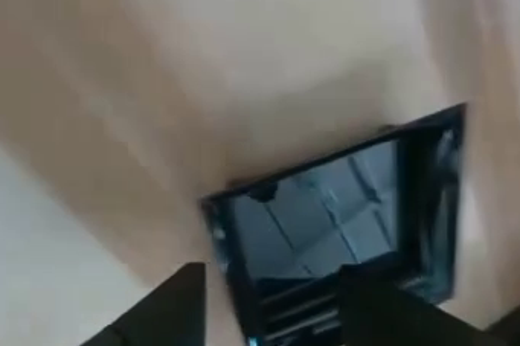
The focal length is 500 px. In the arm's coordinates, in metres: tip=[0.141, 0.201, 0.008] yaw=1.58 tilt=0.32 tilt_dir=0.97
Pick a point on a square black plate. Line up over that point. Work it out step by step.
Square black plate: at (340, 235)
Going straight down, the gripper lands at: (247, 233)
Gap right in the image ~ 0.027 m
Gap up in the image ~ -0.005 m
Image right, in the arm's axes = (cos(yaw), sin(yaw)) = (cos(1.58), sin(1.58)) = (-0.009, 1.000)
Image up, in the arm's axes = (-sin(yaw), cos(yaw)) = (-1.000, -0.009)
Move = gap right * image right + gap up * image up = 0.027 * (-0.009, 1.000) + (-0.005) * (-1.000, -0.009) = (0.005, 0.027) m
Goal = tip + move = (0.141, 0.201) + (0.005, 0.027) = (0.146, 0.228) m
Length of the move = sqrt(0.005**2 + 0.027**2) = 0.027 m
Lined up before the move (within 0.02 m)? 0.027 >= 0.02, so no
